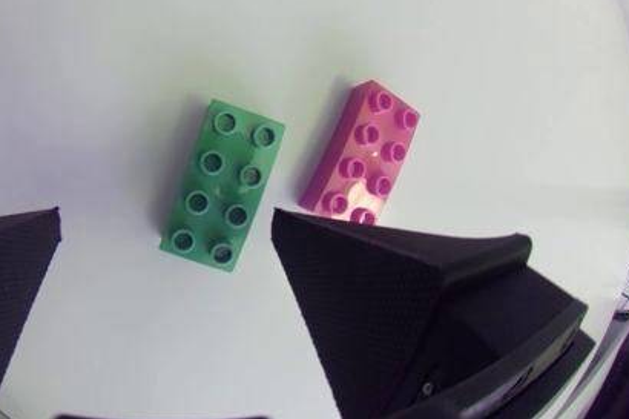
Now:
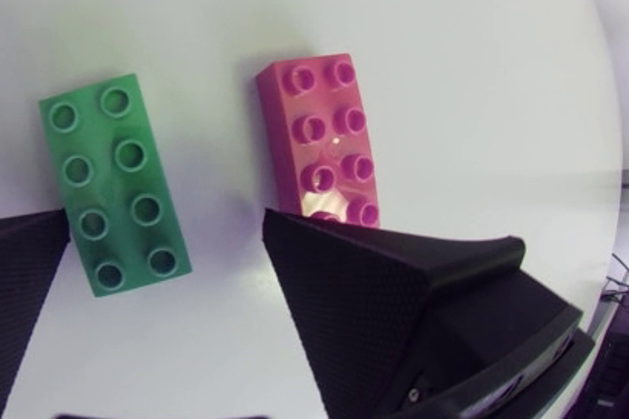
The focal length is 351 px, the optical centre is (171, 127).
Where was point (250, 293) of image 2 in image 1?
hidden
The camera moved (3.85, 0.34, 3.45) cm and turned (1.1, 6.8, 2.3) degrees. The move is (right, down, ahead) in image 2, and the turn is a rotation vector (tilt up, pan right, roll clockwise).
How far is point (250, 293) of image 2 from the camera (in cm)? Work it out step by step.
Match in image 1: hidden, so can't triangulate
Depth ≈ 11.8 cm
